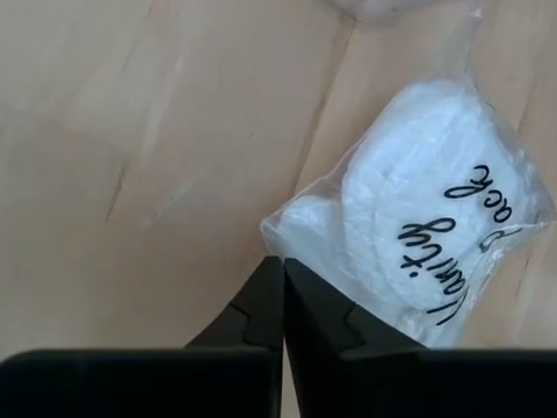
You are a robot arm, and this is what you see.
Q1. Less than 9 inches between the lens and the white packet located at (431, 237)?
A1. yes

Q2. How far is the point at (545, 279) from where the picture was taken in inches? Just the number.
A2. 7.7

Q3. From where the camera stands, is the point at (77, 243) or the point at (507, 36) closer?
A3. point at (77, 243)

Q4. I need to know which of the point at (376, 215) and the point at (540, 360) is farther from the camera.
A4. point at (376, 215)

